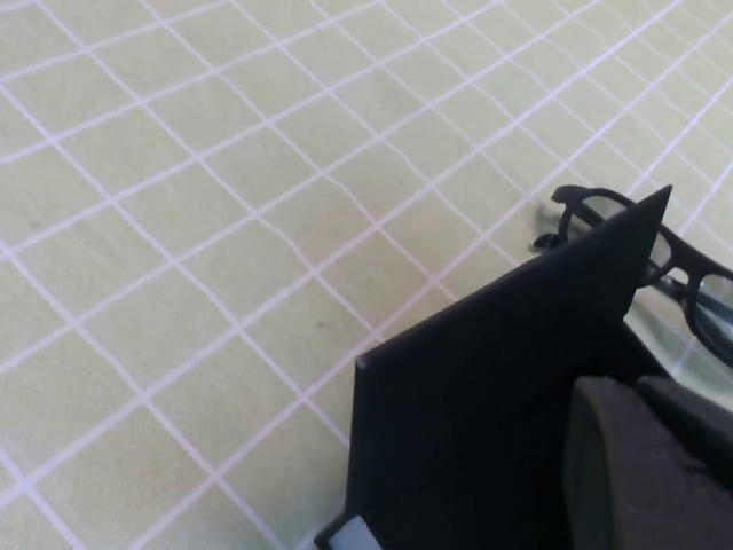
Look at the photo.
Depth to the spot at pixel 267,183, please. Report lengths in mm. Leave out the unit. 337
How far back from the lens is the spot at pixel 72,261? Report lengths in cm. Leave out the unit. 27.9
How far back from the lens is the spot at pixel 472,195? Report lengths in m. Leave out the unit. 0.380
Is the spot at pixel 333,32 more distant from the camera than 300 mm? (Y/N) Y
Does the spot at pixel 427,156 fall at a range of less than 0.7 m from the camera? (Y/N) Y
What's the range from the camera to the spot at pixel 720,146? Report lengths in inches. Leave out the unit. 19.5
